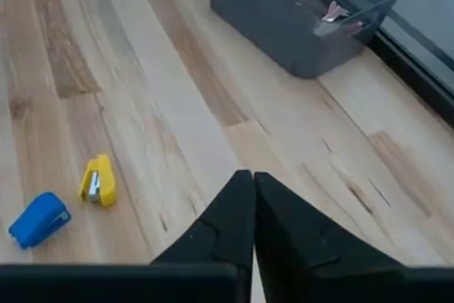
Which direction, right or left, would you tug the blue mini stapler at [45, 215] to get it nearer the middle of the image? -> right
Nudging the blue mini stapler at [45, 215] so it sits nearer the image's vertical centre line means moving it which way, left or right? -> right
